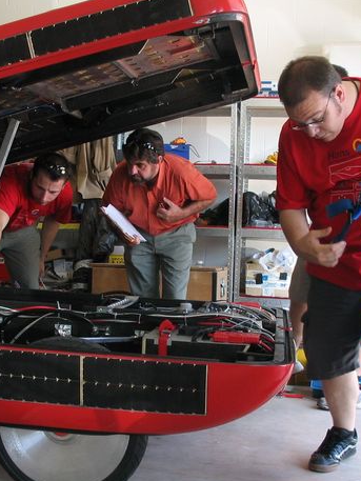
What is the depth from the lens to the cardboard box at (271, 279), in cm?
458.6
